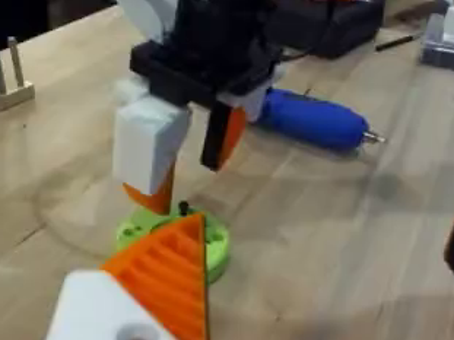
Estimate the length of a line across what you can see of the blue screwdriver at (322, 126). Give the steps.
Real size ~ 4.6 cm
Edge pixels: (316, 144), (330, 103)
Apparent size = sqrt((330 - 316)**2 + (144 - 103)**2) = 43 px
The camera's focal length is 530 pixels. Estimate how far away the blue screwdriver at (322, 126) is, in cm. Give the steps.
Distance from the camera = focal length * real size / apparent size = 530 * 4.6 / 43 = 56.7 cm
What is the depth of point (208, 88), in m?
0.32
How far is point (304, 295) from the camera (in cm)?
39.8
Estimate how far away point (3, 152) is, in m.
0.54
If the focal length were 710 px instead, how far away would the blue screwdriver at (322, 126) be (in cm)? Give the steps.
Distance from the camera = focal length * real size / apparent size = 710 * 4.6 / 43 = 76.0 cm
